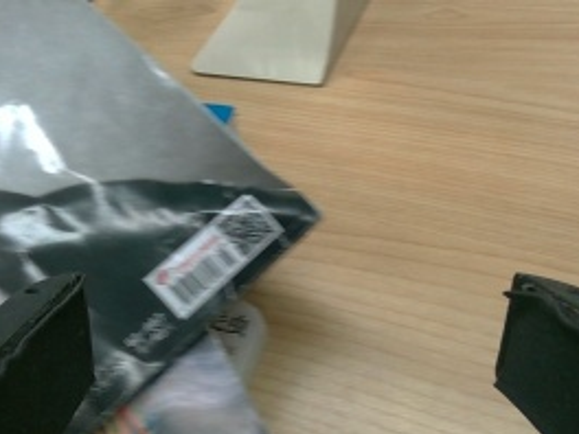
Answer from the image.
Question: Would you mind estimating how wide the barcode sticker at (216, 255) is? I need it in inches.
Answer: 0.6 in

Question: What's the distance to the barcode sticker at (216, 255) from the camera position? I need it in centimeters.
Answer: 13.2 cm

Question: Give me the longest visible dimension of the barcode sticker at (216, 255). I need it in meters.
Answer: 0.038 m

